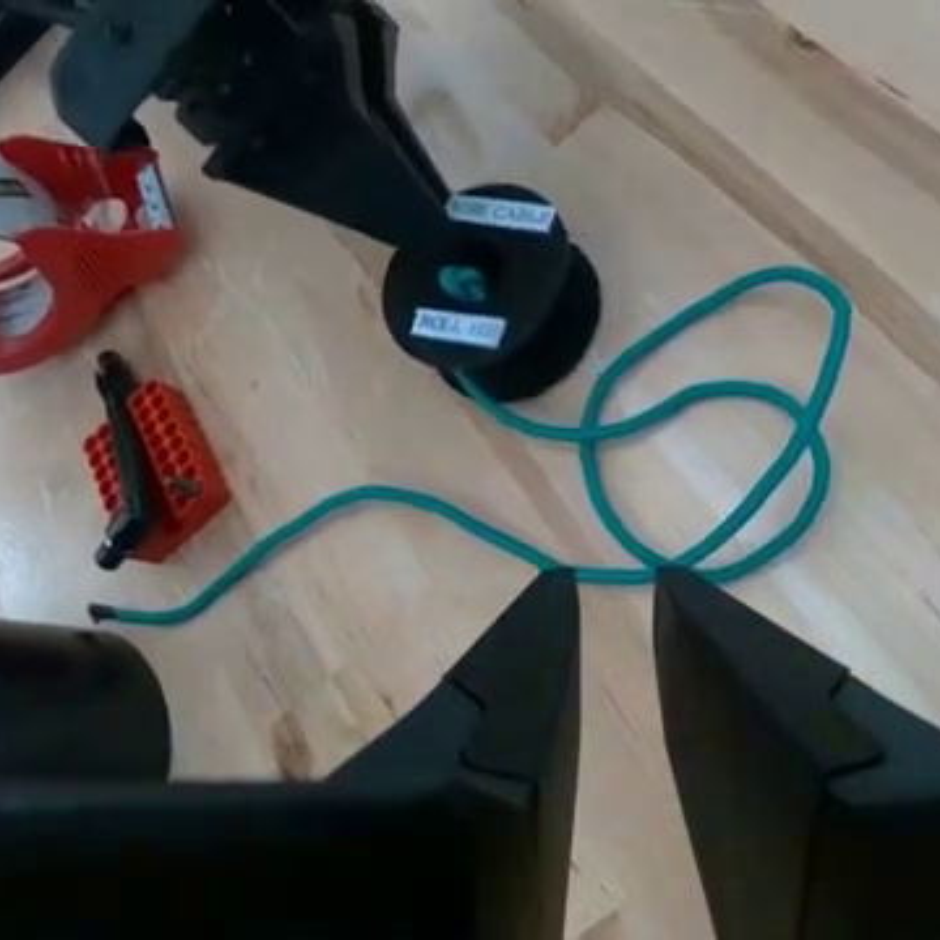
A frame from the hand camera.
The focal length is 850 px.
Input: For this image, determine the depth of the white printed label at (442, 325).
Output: around 26.9 cm
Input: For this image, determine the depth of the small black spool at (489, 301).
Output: around 26.7 cm
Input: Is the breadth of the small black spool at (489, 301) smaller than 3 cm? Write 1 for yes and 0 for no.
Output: 0
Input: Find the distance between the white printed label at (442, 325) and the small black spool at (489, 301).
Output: around 1.7 cm
